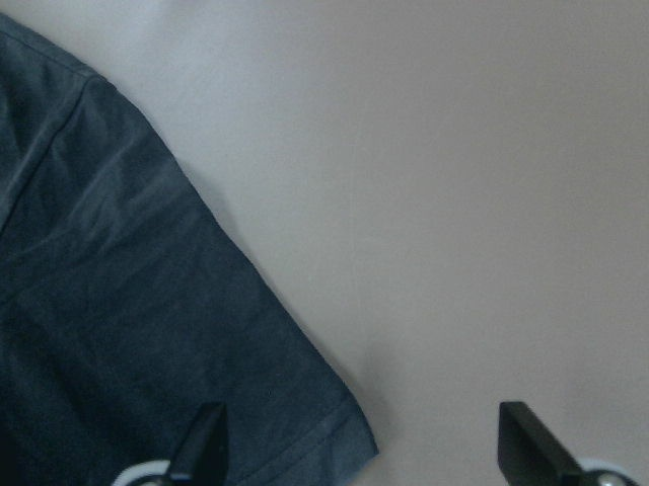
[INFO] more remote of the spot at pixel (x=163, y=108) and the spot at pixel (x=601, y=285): spot at pixel (x=163, y=108)
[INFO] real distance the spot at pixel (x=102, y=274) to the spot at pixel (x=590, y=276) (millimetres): 250
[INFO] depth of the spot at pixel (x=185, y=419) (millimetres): 223
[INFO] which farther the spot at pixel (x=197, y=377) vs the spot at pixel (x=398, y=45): spot at pixel (x=398, y=45)
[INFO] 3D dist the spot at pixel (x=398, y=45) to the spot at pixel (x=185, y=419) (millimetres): 239
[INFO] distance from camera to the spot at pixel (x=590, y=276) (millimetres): 233
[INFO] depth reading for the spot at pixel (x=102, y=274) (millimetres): 248
